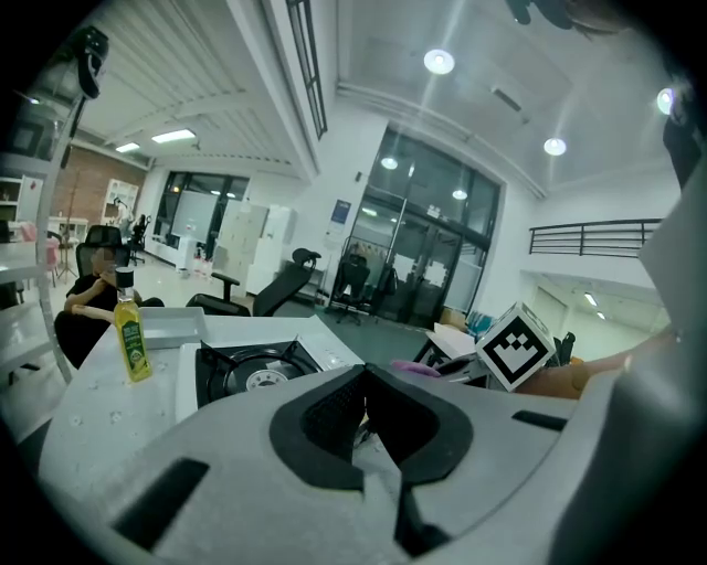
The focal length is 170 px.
Question: how far the surface at (463, 234) from the surface at (512, 341)
Answer: 4.42 m

Question: For this image, determine the depth of the surface at (512, 341).
Answer: 0.13 m

Question: How far away from the viewer does the surface at (420, 252) sit?
Answer: 3.64 m

Question: How far back from the lens is the surface at (284, 196)?
Answer: 2.98 m

Question: What's the distance between the surface at (284, 196) and the surface at (420, 252)?
Answer: 3.13 m

Question: Distance of the surface at (309, 155) from camera < 1 m? (yes/no)
Answer: no

Question: From the camera's viewpoint, is the surface at (463, 234) closer in than the surface at (218, 263)? (yes/no)
Answer: no

